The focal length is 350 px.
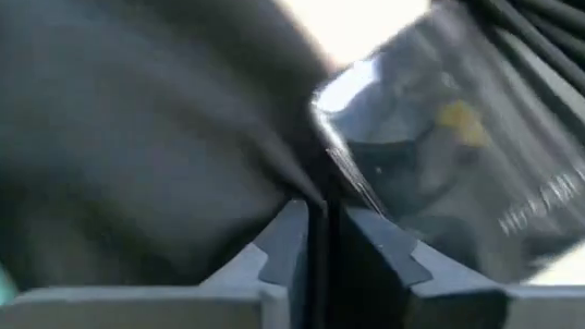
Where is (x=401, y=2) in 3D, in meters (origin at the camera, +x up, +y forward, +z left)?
(0.056, 0.120, -0.038)

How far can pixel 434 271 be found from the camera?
0.205 feet

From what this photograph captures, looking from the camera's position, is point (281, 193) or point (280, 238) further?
point (281, 193)

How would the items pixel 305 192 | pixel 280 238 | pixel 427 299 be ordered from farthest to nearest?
pixel 305 192 > pixel 280 238 > pixel 427 299

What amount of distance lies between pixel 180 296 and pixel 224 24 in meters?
0.11

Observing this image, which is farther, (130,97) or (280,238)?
(130,97)

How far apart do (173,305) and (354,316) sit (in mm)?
71

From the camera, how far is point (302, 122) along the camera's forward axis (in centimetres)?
11.6

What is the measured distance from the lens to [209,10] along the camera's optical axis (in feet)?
0.40

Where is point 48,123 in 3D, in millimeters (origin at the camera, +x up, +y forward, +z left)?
(14, 120, 84)

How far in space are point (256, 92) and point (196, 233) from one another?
0.05 m

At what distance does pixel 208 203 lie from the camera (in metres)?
0.11

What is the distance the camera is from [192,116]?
0.383 ft

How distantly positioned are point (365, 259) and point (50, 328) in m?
0.06

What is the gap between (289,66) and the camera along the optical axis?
0.389 ft

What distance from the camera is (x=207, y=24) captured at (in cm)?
12.2

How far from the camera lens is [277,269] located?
0.207 ft

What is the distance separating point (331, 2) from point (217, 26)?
4.2cm

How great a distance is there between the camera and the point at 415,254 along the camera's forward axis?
69mm

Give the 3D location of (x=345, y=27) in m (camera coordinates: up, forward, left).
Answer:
(0.049, 0.124, -0.019)

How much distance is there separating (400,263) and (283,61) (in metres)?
0.08

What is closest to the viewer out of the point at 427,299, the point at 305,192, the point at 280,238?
the point at 427,299

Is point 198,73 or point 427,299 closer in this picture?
point 427,299
